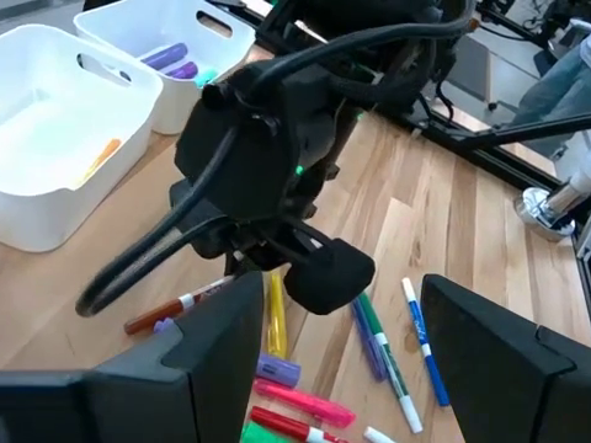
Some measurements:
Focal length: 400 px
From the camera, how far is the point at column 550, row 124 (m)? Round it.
0.60
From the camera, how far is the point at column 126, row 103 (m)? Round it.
0.43
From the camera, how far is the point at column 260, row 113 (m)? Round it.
0.18
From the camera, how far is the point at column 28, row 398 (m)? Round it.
0.03
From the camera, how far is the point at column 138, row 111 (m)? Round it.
0.42
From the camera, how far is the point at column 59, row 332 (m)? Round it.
0.30
